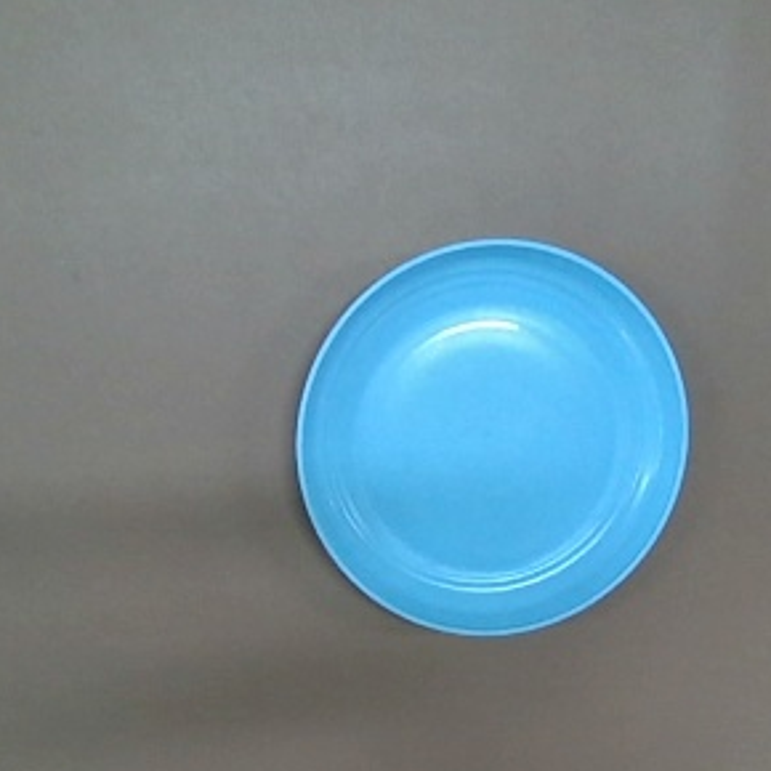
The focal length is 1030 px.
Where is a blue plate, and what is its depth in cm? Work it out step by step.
Position in the image: (493, 434)
Edge pixels: (493, 240), (493, 634)
Apparent span = 634 − 240 = 394 px
True span ≈ 19.7 cm
Distance from the camera = focal length × true span ÷ apparent span = 1030 × 19.7 ÷ 394 = 51.5 cm
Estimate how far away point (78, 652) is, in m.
0.530
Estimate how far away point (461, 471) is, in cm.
53.1
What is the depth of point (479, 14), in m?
0.483
